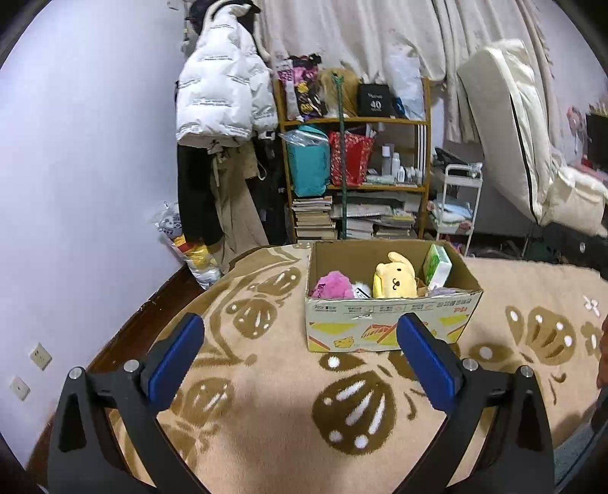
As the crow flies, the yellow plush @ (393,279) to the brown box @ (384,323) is 2.8 in.
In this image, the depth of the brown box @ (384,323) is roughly 10.8 in.
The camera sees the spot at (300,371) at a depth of 11.9 in.
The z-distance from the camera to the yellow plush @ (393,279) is 12.4 in.
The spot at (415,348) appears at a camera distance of 3.3 in.
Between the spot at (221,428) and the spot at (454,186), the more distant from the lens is the spot at (454,186).
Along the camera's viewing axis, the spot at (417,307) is 10.0 in out.
